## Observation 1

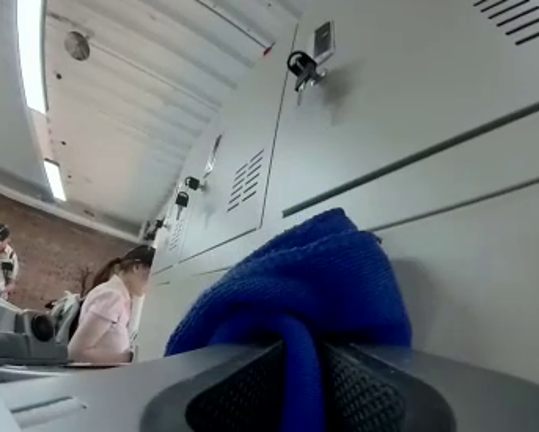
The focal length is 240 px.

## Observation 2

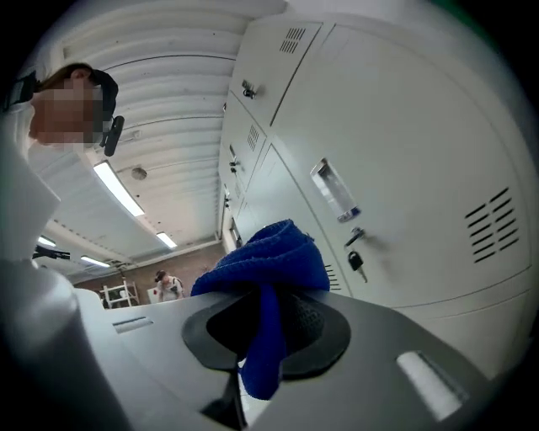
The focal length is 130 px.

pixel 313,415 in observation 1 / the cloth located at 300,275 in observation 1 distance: 2.5 inches
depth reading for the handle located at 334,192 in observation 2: 8.0 inches
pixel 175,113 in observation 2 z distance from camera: 40.5 inches
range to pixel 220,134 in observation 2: 62.5 inches
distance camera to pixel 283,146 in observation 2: 11.2 inches
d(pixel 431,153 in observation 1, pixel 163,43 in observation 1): 75.7 inches
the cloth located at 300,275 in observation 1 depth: 3.8 inches
